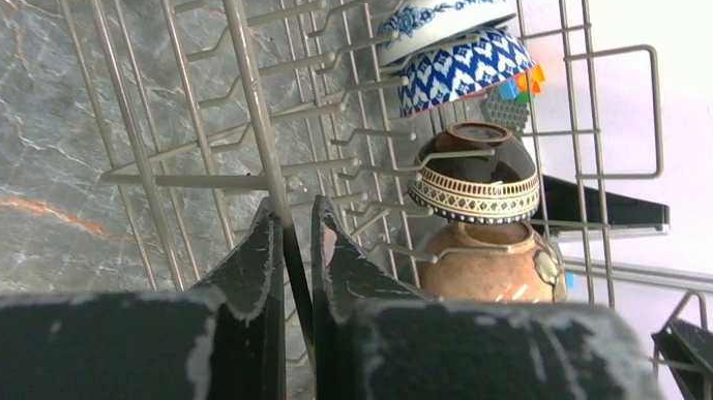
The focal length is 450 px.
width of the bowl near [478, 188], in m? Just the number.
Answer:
0.092
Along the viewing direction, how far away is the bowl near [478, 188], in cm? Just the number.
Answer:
35.0
